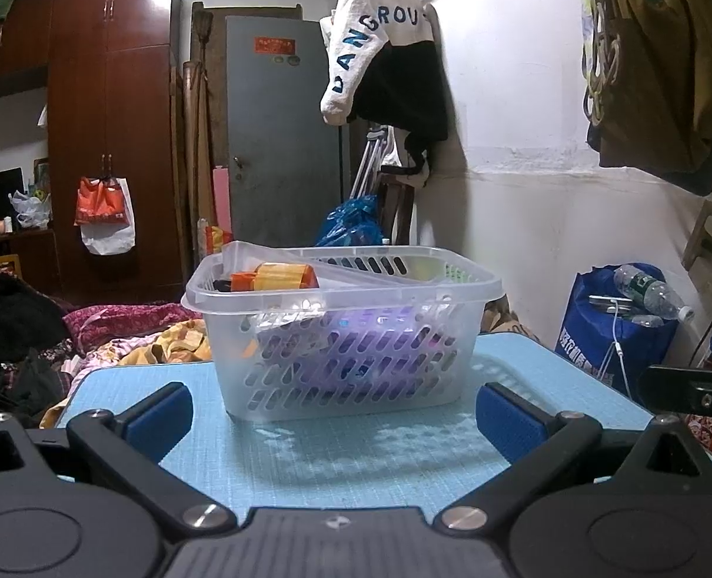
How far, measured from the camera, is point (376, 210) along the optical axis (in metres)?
2.044

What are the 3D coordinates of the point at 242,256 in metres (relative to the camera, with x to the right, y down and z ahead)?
(-0.124, -0.036, 0.469)

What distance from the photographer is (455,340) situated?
403 millimetres

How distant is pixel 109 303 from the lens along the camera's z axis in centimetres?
237.1

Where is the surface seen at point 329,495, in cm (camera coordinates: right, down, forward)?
(-1.8, 15.3, 29.9)

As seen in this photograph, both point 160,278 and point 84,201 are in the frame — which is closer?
point 84,201

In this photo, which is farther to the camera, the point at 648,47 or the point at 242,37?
the point at 242,37

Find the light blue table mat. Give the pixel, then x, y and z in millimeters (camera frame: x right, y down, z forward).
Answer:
[350, 456], at (-3, 140, 347)

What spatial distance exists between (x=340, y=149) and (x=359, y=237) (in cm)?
133.1

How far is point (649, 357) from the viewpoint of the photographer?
687 mm

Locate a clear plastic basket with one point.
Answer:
(343, 333)

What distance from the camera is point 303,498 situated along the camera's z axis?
0.294m

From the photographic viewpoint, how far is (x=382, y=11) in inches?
53.66

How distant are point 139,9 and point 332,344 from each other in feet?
8.710

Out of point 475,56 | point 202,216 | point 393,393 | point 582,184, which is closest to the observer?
point 393,393

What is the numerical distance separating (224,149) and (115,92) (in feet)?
2.740

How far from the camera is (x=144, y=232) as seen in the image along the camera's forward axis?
2.348 meters

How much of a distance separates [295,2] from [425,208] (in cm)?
214.1

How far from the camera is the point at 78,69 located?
196.6 cm
